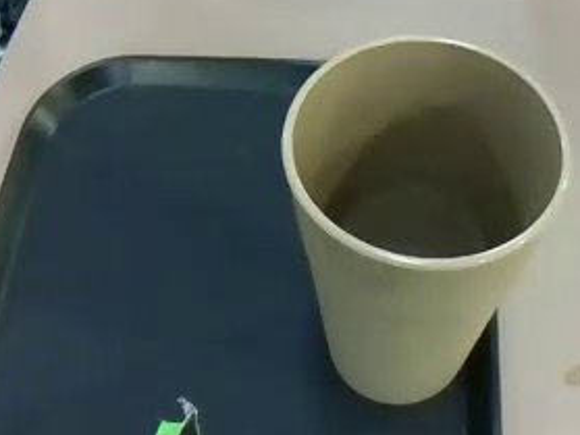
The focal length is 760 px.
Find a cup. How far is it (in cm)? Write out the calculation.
Location: (425, 150)
Edges: (395, 38), (473, 346)
Size in pixels = √((473 - 395)² + (346 - 38)²) = 318 px
Real size ≈ 11.3 cm
Depth = focal length · real size / size in pixels = 760 · 11.3 / 318 = 27.0 cm
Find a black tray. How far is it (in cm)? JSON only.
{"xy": [144, 282], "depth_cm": 36.7}
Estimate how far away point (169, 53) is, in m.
0.45
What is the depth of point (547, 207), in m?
0.21
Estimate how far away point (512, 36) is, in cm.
46.9
